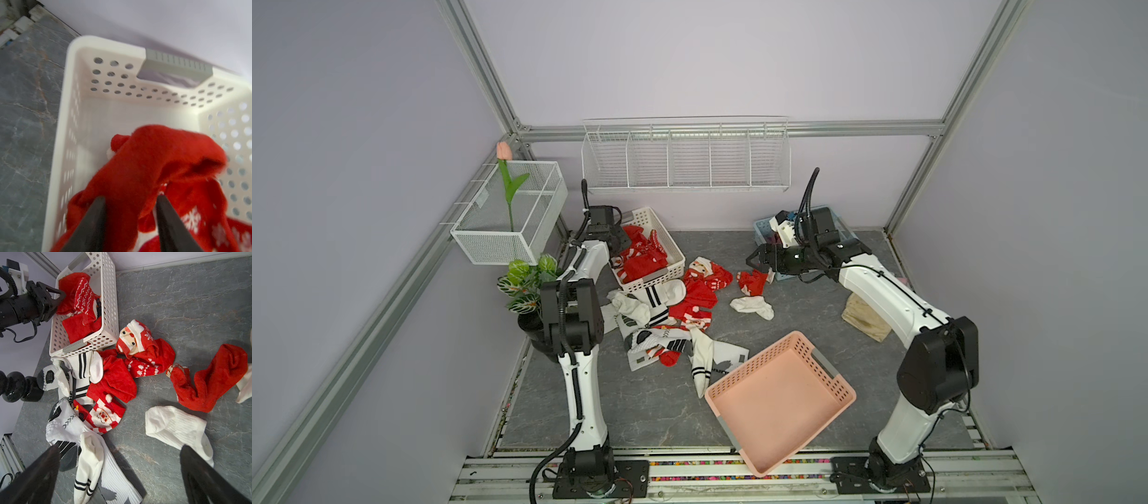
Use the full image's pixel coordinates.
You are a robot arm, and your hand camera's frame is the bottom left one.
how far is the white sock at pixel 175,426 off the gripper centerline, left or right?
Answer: right 10.1 cm
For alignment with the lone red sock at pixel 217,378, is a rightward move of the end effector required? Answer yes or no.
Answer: yes
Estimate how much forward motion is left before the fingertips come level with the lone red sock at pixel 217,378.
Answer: 12.8 cm
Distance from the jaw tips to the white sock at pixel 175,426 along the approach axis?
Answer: 12.5 cm
